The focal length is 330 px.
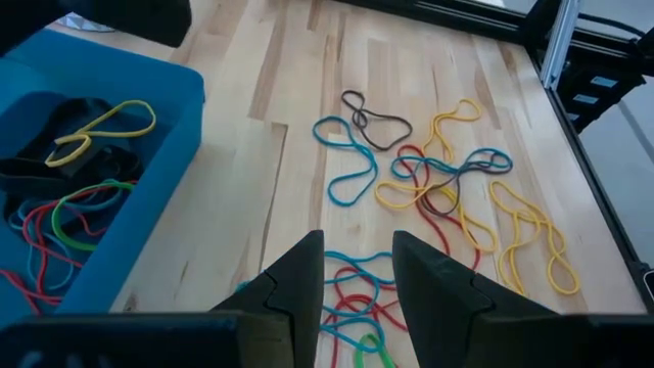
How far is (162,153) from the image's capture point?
226mm

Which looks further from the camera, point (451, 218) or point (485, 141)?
point (485, 141)

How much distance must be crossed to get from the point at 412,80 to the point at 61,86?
0.38 metres

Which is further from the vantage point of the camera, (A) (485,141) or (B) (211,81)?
(A) (485,141)

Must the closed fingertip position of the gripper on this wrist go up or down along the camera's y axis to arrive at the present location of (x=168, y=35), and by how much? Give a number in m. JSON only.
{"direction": "up", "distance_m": 0.095}

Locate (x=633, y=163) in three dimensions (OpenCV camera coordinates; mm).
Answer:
(1627, -129, 1756)

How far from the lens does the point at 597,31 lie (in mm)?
580

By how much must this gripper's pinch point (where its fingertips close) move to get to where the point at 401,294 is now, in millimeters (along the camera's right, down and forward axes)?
(10, 12, -14)

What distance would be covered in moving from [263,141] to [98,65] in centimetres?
15.3

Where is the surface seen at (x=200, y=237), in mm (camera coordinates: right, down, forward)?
(-104, 41, 265)

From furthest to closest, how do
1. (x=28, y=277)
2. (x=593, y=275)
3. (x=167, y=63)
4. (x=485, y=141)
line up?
(x=485, y=141) → (x=593, y=275) → (x=167, y=63) → (x=28, y=277)

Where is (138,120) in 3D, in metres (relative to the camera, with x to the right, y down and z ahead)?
(-0.175, -0.061, 0.301)

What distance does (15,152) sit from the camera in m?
0.27

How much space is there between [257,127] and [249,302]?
29.6 centimetres

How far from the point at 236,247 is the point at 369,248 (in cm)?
11.2

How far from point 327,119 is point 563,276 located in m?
0.28

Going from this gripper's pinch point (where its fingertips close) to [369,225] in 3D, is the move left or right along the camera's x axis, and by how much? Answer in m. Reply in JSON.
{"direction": "right", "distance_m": 0.026}

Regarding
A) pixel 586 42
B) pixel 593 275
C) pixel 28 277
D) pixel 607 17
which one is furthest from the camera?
pixel 607 17

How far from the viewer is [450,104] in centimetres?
42.3

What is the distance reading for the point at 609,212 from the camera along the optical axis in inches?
14.59

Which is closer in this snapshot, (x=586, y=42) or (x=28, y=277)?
(x=28, y=277)

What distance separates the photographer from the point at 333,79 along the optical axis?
405mm

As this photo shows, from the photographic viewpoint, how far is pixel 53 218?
0.727ft

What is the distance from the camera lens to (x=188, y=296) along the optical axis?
0.24m

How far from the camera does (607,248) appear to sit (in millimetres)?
341

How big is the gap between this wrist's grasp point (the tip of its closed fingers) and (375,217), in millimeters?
201

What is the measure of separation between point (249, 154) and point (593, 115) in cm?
68.1
